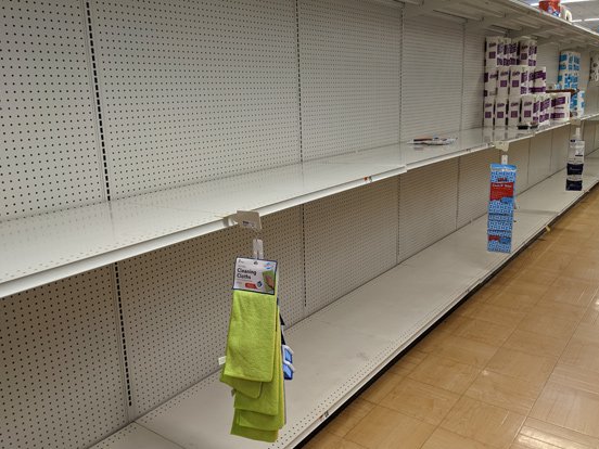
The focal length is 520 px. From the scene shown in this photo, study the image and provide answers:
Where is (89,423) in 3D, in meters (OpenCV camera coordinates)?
(-0.72, 0.68, 1.79)

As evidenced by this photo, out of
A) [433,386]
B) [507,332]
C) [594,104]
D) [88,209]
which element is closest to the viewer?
[88,209]

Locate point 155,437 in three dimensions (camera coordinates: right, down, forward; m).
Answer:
(-0.50, 0.75, 1.82)

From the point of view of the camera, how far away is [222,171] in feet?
7.08

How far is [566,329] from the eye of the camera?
3.00 meters

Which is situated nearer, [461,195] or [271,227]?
[271,227]

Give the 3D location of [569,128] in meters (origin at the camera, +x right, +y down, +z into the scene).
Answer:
(4.08, -1.45, 7.80)

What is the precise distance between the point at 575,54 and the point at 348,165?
572cm

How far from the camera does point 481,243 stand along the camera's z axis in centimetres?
407

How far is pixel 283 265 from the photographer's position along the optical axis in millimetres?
2568

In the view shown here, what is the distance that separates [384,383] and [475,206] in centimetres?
280

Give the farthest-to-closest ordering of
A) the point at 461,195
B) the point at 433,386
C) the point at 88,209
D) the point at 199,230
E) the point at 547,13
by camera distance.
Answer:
the point at 461,195 > the point at 547,13 > the point at 433,386 > the point at 88,209 > the point at 199,230

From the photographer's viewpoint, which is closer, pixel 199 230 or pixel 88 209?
pixel 199 230

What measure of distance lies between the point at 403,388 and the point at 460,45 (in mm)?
2845

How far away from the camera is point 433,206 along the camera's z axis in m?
4.02

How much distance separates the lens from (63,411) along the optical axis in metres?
1.70

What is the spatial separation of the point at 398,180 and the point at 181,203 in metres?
2.12

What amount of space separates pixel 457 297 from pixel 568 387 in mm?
780

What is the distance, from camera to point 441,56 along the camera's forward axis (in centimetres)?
380

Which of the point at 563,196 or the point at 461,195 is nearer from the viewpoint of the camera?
the point at 461,195

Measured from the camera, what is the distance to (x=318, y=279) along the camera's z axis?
112 inches

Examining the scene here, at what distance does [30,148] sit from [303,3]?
149 centimetres

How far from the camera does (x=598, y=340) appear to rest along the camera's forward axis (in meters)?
2.87
